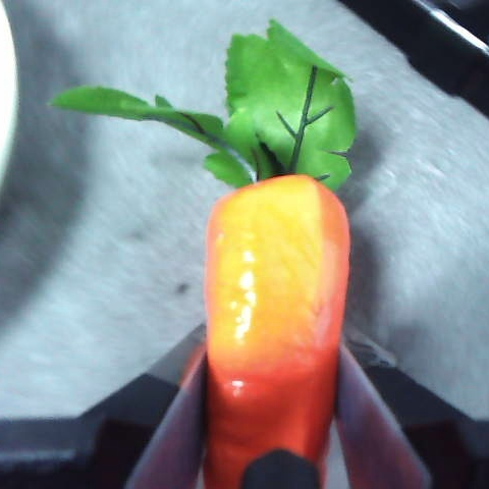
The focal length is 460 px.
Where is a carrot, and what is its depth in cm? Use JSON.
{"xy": [277, 262], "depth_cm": 10.4}
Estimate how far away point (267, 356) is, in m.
0.100
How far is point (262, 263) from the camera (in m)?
0.104
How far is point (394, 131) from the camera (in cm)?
17.9
